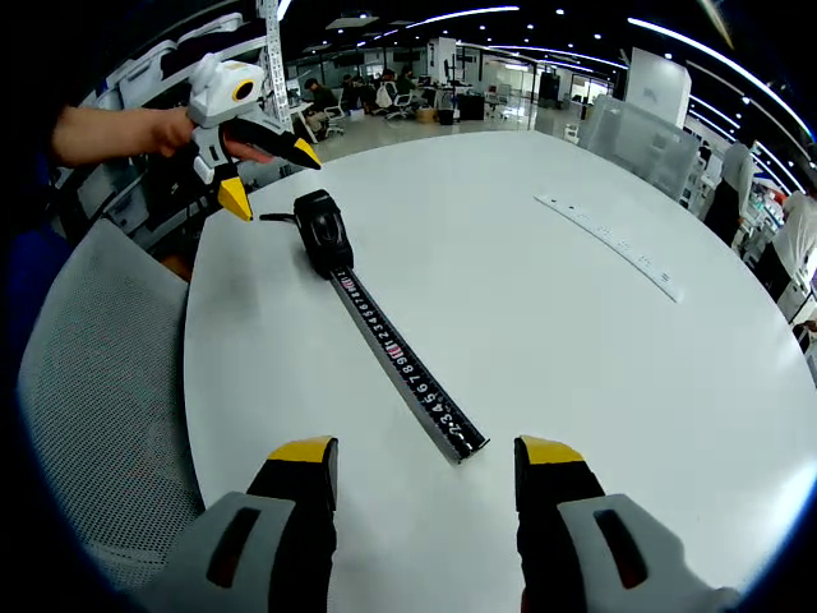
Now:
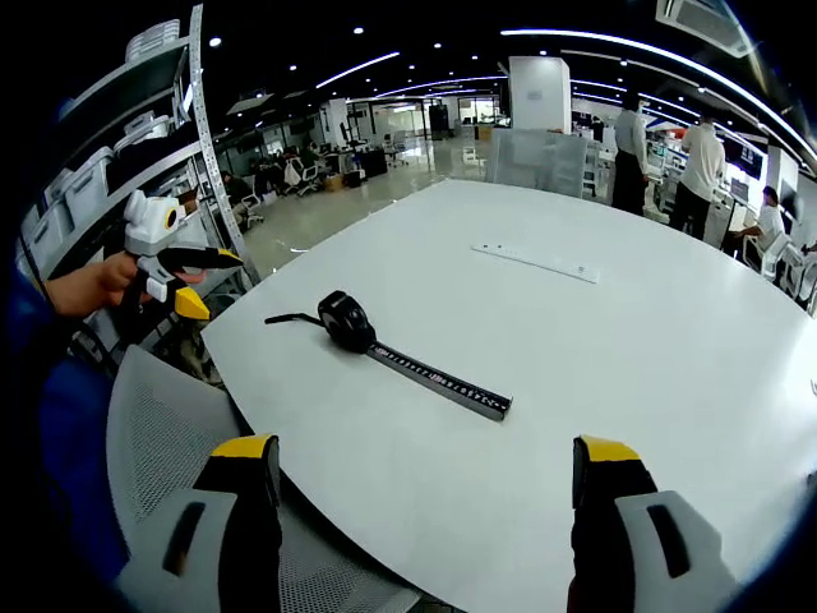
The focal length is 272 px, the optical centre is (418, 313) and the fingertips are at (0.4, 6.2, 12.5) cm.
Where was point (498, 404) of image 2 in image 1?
[464, 436]
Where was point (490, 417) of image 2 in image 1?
[444, 452]
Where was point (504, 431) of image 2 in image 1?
[458, 482]
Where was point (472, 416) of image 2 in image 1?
[423, 437]
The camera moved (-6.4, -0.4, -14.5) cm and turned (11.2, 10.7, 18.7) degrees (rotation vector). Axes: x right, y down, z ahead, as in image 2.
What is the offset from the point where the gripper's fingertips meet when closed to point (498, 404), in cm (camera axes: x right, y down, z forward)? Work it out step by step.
Same point in image 1: (464, 436)
Lens distortion: small
With the camera's turn undone = (464, 436) rotated by (-11.2, -10.7, -18.7) degrees = (465, 486)
Parallax in y = 486 − 404 = 82 px
Pixels from centre = 486 − 313 = 173 px
Depth = (focal length × move down − pixels from centre × move ahead) / parallax = (272 × (-0.4) − 173 × (-14.5)) / 82 = (-108.8 − (-2508.5)) / 82 = 2399.7 / 82 = 29.3 cm
Right of the camera ≈ 9.3 cm
Down from the camera ≈ 10.5 cm
Offset = (right, down, depth) − fingertips = (9.3, 10.5, 29.3) − (0.4, 6.2, 12.5) = (8.9, 4.3, 16.8) cm
Would closing now pinch that exact spot? no
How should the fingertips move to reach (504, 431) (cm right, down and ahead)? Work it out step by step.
Same point in image 1: (458, 482)
Lens distortion: significant, but it mostly cancels in the depth
With the camera's turn undone = (458, 482) rotated by (-11.2, -10.7, -18.7) degrees = (477, 542)
Parallax in y = 542 − 431 = 111 px
Pixels from centre = 542 − 313 = 229 px
Depth = (focal length × move down − pixels from centre × move ahead) / parallax = (272 × (-0.4) − 229 × (-14.5)) / 111 = (-108.8 − (-3320.5)) / 111 = 3211.7 / 111 = 28.9 cm
Right of the camera ≈ 10.2 cm
Down from the camera ≈ 13.9 cm
Offset = (right, down, depth) − fingertips = (10.2, 13.9, 28.9) − (0.4, 6.2, 12.5) = (9.8, 7.7, 16.4) cm
Would closing now pinch that exact spot? no
